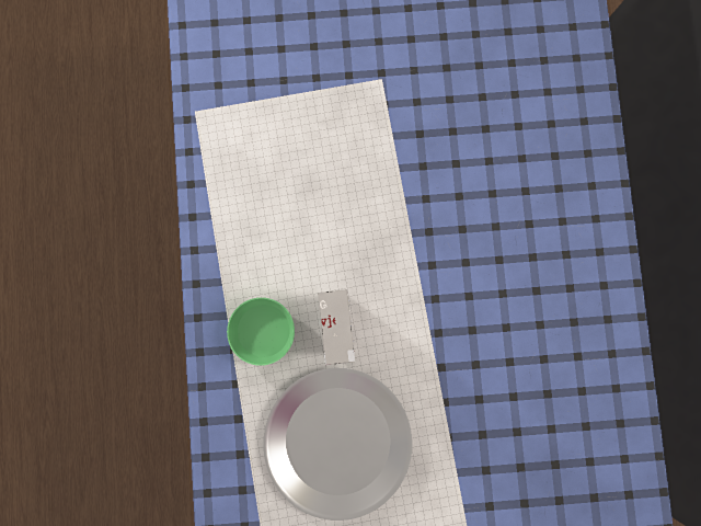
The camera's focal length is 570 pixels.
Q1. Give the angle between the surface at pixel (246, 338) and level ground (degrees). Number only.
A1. 0

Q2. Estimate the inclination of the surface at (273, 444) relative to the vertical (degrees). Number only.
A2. 62

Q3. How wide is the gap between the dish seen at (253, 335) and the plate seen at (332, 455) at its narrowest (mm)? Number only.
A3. 32

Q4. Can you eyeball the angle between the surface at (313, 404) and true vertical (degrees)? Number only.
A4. 90

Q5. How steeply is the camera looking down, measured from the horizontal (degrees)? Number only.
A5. 85

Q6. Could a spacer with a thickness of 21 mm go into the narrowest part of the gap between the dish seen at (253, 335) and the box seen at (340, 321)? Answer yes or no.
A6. Yes

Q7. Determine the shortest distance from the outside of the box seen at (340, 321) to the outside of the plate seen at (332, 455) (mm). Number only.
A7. 16

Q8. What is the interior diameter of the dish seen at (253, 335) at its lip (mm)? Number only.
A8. 71

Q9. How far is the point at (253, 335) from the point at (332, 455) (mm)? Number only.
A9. 160

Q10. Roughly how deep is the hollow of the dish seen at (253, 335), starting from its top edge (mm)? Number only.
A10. 21

